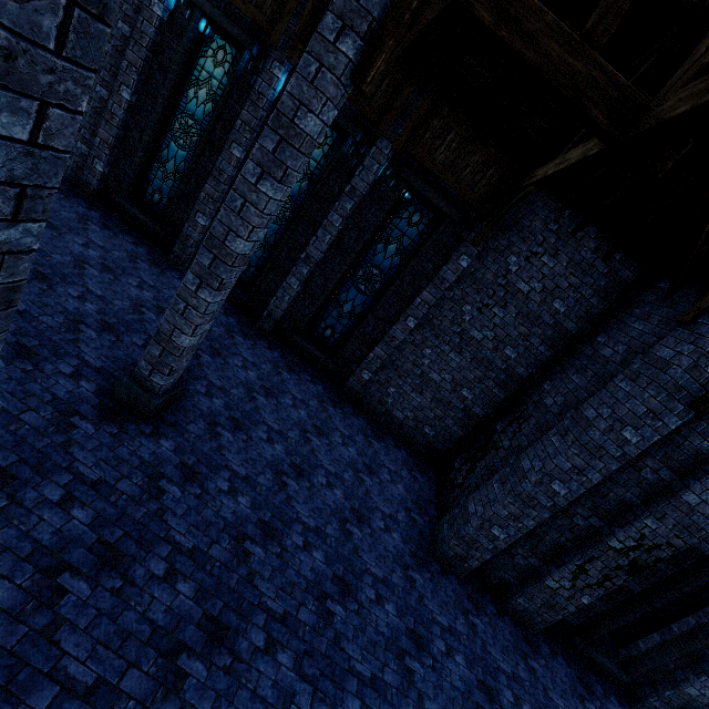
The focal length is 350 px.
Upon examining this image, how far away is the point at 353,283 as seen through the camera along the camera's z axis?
964 cm

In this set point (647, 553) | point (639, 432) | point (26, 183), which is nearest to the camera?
point (26, 183)

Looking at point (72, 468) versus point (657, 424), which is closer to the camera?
point (72, 468)

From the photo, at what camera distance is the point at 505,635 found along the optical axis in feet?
23.1

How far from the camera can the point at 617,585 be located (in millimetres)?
6852

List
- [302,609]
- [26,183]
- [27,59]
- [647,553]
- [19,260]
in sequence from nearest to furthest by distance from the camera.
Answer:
1. [27,59]
2. [26,183]
3. [19,260]
4. [302,609]
5. [647,553]

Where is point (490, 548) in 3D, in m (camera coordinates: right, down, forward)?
(2.72, 3.90, 7.11)

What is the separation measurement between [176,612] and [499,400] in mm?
8226

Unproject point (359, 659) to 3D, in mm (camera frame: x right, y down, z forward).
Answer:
(69, 4224, 4906)

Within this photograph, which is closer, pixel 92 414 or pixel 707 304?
pixel 92 414

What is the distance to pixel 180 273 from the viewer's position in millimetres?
9797

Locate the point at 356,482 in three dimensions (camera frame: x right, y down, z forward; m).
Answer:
(0.04, 2.79, 7.73)

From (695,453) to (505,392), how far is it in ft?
12.7

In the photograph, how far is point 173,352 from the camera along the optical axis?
16.9 ft

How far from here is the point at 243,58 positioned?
8094mm

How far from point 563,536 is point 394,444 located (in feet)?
14.3

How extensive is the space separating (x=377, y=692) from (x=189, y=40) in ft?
42.6

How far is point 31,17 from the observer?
1343 millimetres

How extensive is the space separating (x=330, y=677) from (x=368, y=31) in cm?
745

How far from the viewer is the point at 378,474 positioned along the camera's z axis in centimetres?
845

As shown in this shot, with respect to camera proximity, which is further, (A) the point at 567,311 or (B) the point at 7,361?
(A) the point at 567,311

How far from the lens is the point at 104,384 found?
18.6 ft

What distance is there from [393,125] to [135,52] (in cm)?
635
